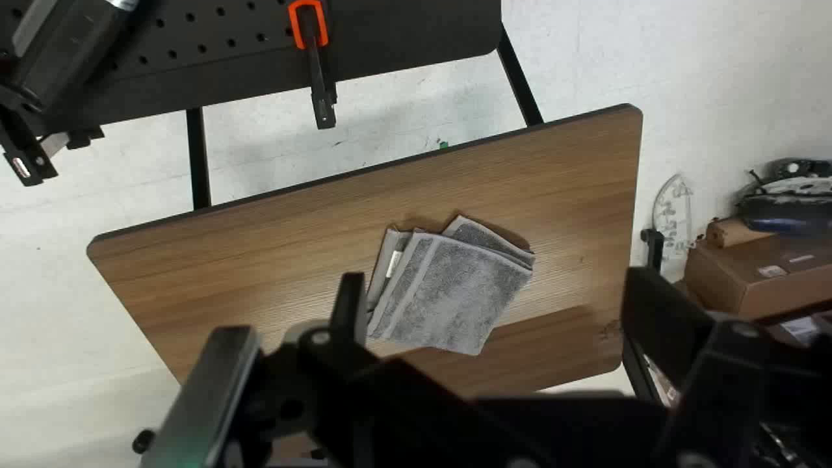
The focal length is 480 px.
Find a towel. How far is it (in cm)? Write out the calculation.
Location: (452, 275)
Edges: (376, 269), (513, 296)
Span in pixels = sqrt((513 - 376)^2 + (296 - 269)^2) = 140 px
Real span ≈ 18.9 cm
Depth = focal length * real span / span in pixels = 480 * 18.9 / 140 = 64.8 cm
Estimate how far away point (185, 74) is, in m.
0.428
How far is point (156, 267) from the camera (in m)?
0.536
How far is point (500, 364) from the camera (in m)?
0.734
